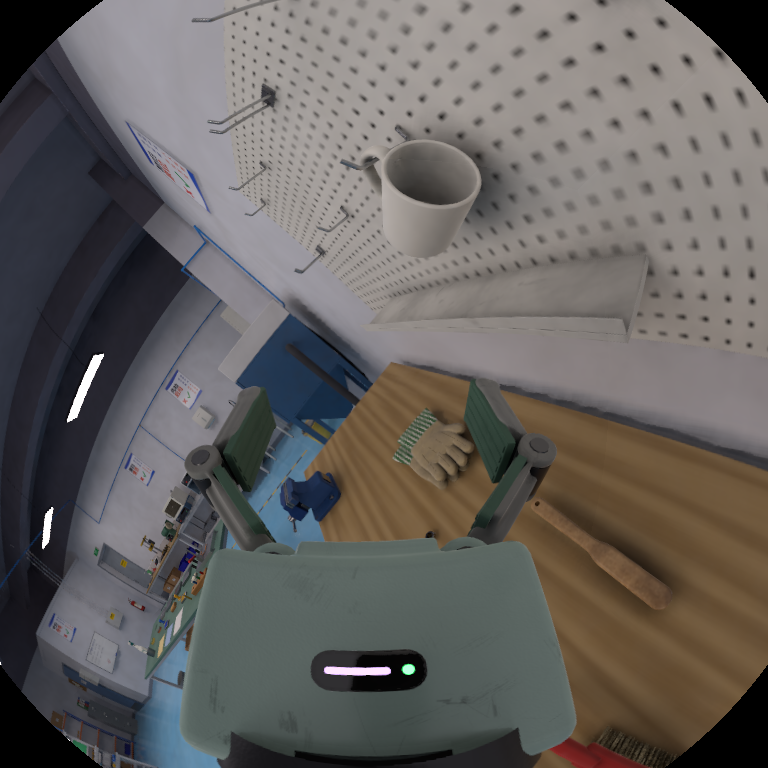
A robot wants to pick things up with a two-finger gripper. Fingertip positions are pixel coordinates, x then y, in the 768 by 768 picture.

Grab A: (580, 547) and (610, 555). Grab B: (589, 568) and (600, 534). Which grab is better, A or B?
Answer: B

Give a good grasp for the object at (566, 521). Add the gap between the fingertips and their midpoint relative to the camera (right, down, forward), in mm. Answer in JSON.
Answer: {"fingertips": [[587, 566], [610, 537]], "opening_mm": 49, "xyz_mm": [291, 228, 263]}

